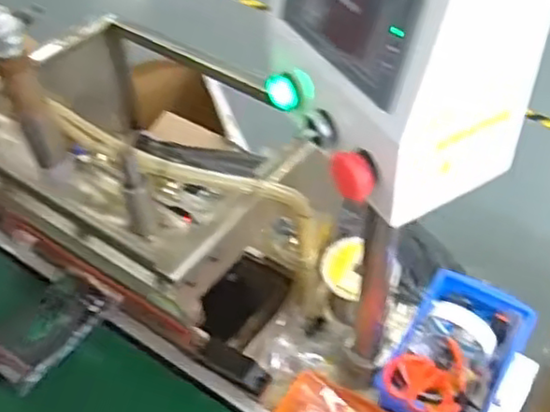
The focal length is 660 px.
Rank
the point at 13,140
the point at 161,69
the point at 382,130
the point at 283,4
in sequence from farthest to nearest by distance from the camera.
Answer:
the point at 161,69
the point at 13,140
the point at 283,4
the point at 382,130

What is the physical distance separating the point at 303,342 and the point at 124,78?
1.487 ft

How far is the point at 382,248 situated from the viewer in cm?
68.1

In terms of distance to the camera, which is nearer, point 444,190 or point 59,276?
point 444,190

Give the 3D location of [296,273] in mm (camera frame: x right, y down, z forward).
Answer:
(31, 88, 875)

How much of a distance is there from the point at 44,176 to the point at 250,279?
47.5 centimetres

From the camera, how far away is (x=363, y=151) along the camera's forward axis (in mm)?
485

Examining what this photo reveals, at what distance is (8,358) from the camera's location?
2.598ft

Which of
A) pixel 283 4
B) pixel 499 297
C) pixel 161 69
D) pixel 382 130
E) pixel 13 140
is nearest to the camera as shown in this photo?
pixel 382 130

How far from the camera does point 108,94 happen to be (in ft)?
3.182

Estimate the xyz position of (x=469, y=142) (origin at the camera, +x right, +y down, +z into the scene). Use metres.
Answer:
(0.143, -0.047, 0.476)

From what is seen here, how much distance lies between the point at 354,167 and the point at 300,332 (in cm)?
44.7

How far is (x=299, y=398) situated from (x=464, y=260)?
142.9 centimetres

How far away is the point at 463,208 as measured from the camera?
2121mm

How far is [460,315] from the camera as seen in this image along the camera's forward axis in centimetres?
80.0

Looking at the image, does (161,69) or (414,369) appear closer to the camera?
(414,369)

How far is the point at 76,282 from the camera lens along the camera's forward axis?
0.828 m

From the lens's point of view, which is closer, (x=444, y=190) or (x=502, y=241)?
(x=444, y=190)

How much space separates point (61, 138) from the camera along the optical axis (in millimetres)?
682

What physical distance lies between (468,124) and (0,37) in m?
0.393

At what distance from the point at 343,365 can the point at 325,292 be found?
0.361ft

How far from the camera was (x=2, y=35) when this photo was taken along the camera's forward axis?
22.90 inches

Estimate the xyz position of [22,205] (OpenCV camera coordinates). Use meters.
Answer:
(-0.293, -0.002, 0.817)
